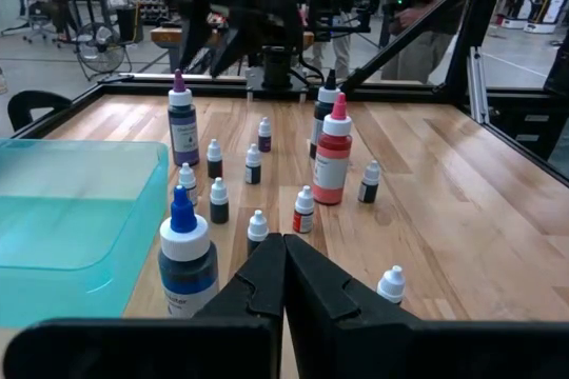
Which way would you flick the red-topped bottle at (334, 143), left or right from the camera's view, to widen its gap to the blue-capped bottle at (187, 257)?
right

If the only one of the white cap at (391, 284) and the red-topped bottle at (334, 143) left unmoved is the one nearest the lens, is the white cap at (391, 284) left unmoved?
yes

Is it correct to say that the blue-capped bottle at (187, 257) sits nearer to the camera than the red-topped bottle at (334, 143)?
yes

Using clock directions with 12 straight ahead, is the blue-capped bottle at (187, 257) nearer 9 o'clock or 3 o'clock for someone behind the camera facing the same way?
9 o'clock

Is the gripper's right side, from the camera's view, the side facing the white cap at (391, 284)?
yes

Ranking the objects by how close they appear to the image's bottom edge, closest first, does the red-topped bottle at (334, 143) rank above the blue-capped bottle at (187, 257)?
no

